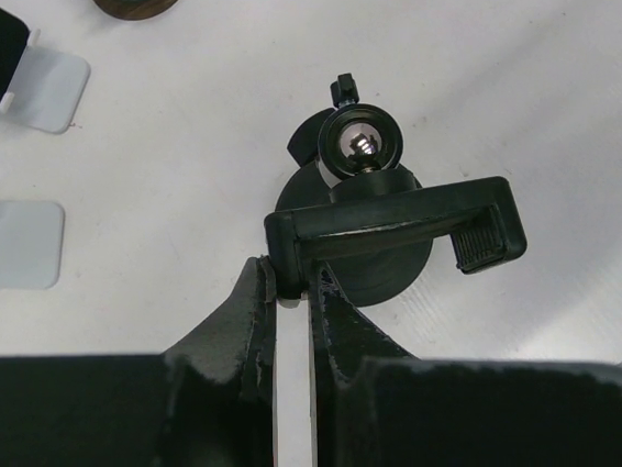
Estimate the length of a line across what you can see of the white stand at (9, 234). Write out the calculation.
Physical size ~ 6.7 cm
Endpoints: (5, 287), (13, 201)
Apparent size = sqrt((13 - 5)**2 + (287 - 201)**2) = 86 px
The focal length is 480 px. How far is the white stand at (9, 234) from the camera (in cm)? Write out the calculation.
Depth = focal length * physical size / apparent size = 480 * 6.7 / 86 = 37.4 cm
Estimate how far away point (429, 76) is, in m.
0.358
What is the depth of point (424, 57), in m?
0.360
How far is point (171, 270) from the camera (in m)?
0.354
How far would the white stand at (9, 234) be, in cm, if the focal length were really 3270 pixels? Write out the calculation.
Depth = focal length * physical size / apparent size = 3270 * 6.7 / 86 = 254.8 cm
